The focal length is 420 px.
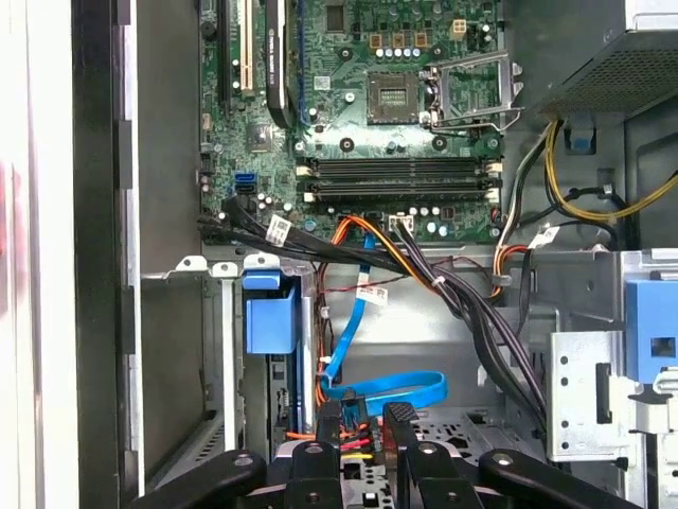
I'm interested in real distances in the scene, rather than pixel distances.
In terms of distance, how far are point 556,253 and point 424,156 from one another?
0.139 meters

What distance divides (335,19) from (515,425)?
14.02 inches

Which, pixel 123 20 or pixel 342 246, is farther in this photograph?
pixel 342 246

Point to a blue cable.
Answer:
[392, 387]

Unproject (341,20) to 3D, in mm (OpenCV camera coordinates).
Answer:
(4, -196, 343)

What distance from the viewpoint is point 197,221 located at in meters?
0.331

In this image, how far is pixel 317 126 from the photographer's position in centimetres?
34.3

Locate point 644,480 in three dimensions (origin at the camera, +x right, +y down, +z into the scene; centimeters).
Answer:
(14.5, 10.4, 19.6)

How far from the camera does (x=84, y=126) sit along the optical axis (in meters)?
0.188

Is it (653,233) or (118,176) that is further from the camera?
(653,233)

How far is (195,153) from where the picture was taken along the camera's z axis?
33.3cm

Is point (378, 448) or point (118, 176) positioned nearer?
point (118, 176)

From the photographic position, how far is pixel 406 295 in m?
0.362

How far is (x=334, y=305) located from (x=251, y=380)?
0.159 meters

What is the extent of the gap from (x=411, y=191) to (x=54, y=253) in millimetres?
314

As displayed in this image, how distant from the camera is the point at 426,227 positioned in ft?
1.118

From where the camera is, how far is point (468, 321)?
27.4 centimetres

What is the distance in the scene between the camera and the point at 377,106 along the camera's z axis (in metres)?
0.343
